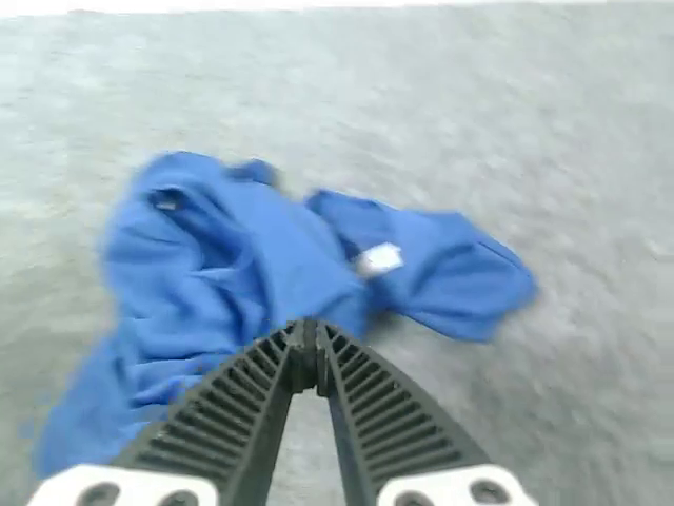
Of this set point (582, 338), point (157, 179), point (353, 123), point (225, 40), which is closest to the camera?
point (582, 338)

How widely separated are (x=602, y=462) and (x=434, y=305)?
100 millimetres

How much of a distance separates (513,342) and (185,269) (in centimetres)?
17.8

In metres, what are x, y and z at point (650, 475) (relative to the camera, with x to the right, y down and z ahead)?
(0.132, 0.097, 0.207)

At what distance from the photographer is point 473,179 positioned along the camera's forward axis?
1.012ft

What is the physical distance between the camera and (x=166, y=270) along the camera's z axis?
0.26 m

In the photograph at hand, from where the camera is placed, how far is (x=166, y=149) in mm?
350

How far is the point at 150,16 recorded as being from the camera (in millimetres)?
458

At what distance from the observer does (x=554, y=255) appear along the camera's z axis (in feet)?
0.89

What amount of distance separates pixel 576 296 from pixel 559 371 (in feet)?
0.15

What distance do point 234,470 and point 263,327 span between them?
6.26 inches

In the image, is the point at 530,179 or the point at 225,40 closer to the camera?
the point at 530,179

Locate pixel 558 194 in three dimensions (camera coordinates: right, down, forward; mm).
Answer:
(131, -37, 295)

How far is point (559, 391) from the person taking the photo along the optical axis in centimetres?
23.1

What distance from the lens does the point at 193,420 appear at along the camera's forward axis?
0.295 feet

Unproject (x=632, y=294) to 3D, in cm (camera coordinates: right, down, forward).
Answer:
(15.2, 2.2, 25.4)

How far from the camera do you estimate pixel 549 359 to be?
0.785ft

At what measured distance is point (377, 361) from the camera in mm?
107

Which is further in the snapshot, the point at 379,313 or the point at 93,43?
the point at 93,43

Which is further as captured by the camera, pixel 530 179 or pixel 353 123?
pixel 353 123

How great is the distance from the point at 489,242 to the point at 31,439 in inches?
10.08

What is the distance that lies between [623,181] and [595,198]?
24mm

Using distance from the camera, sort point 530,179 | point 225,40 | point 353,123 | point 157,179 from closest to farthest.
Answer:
point 157,179
point 530,179
point 353,123
point 225,40
